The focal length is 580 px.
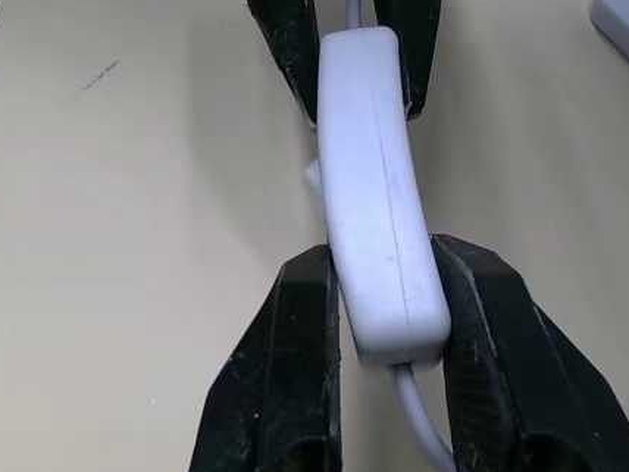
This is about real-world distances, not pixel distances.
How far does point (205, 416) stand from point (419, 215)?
0.042 meters

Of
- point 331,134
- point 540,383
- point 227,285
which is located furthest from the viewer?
point 227,285

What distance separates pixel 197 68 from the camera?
193mm

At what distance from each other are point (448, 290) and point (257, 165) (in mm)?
105

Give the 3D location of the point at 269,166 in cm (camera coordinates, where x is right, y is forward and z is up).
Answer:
(-1.4, 17.7, 2.1)

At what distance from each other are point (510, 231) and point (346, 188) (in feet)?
0.303

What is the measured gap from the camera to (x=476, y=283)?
7.7cm

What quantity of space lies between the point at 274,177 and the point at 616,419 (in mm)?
128

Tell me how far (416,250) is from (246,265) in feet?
0.295

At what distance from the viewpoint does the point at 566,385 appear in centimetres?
6.5

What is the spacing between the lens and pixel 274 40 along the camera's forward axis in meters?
0.110

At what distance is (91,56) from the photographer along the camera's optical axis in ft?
0.647

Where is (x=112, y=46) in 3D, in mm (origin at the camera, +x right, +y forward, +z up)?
(-70, 199, 66)

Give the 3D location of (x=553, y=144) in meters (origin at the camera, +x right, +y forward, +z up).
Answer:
(0.075, 0.178, 0.029)

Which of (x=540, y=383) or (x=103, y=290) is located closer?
(x=540, y=383)

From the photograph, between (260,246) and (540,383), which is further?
(260,246)

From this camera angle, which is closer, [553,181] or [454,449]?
[454,449]

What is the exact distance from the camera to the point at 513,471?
6.3 cm

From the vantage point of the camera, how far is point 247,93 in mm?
188

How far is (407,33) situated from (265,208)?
7.5cm

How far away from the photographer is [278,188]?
0.174 metres

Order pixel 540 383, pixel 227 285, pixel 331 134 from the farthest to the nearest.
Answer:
pixel 227 285 > pixel 331 134 > pixel 540 383

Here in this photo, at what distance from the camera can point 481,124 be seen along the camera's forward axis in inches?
7.13
